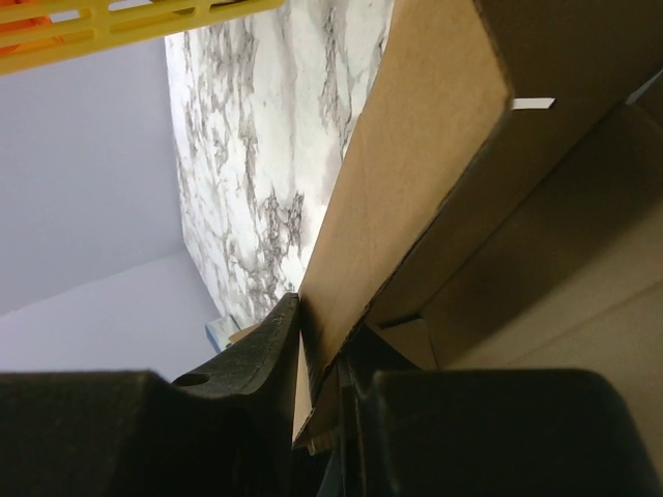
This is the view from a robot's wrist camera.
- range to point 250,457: 0.062 metres
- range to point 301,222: 0.350 metres
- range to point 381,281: 0.080 metres
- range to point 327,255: 0.119 metres
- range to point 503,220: 0.173 metres
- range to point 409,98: 0.078 metres
